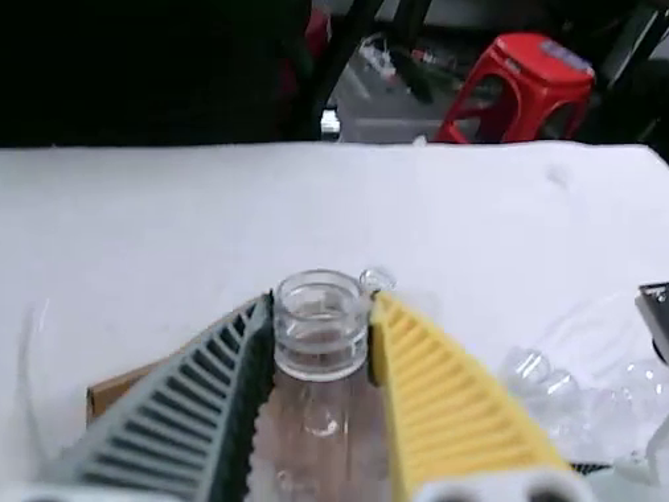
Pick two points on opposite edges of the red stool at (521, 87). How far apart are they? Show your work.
Physical size ≈ 31.7 cm
Edges: (461, 89), (591, 85)
Size in pixels = √((591 - 461)² + (89 - 85)²) = 130 px
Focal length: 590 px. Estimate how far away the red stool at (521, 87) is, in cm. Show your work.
Depth = focal length · physical size / size in pixels = 590 · 31.7 / 130 = 143.9 cm
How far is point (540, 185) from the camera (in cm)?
53.2
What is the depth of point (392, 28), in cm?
205.9
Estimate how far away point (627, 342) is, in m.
0.426
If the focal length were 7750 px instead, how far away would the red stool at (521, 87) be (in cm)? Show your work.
Depth = focal length · physical size / size in pixels = 7750 · 31.7 / 130 = 1889.8 cm
